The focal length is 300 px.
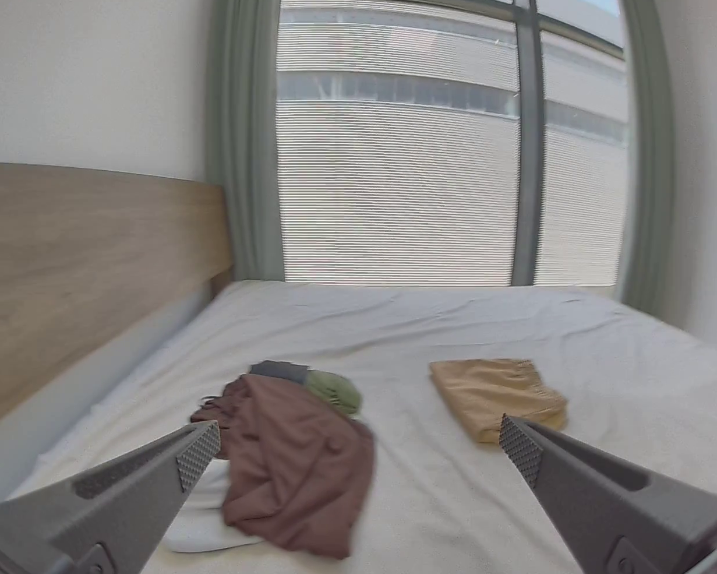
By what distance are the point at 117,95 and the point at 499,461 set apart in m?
1.236

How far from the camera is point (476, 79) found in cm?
141.6

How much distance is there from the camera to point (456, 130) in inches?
58.43

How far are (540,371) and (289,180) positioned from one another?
1364 millimetres

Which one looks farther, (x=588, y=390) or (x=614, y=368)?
(x=614, y=368)

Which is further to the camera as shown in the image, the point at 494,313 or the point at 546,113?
the point at 546,113

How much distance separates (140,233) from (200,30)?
1.053 meters

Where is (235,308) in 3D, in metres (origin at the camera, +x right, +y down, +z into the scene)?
(-0.455, 0.082, 1.067)

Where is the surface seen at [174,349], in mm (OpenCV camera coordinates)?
(-491, 171, 725)

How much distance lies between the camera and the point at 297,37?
1291 mm

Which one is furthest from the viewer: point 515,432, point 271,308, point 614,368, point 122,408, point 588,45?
point 588,45

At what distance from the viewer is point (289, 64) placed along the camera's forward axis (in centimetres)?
133.0

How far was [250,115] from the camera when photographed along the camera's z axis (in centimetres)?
122.2

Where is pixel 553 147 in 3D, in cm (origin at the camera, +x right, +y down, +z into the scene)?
(112.0, -78.6, 144.9)

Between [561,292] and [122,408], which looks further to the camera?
[561,292]

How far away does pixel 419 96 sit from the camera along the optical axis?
4.660ft

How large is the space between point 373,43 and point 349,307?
4.551 feet

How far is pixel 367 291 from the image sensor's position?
1408mm

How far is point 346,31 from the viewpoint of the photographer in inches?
51.08

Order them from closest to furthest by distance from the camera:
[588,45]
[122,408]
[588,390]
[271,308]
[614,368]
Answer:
[122,408]
[588,390]
[614,368]
[271,308]
[588,45]

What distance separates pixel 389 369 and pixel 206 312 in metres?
0.689

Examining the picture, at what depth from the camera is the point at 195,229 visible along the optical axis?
1.051 metres

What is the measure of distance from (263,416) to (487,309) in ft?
3.339
